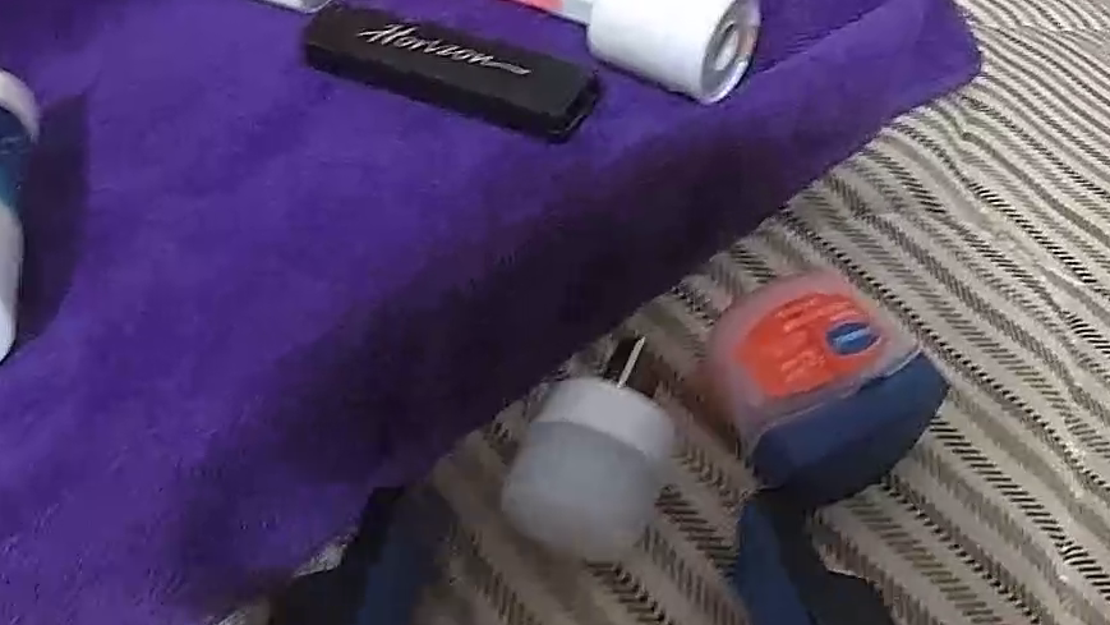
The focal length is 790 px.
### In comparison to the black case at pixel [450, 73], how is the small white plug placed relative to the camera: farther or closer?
Closer.

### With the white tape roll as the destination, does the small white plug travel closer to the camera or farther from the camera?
Farther.

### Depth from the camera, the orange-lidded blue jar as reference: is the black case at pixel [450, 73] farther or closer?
Farther.

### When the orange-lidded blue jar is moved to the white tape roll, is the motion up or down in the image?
Up.

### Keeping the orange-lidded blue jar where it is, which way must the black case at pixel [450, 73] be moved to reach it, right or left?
Right.

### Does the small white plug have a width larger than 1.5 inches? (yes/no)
No.

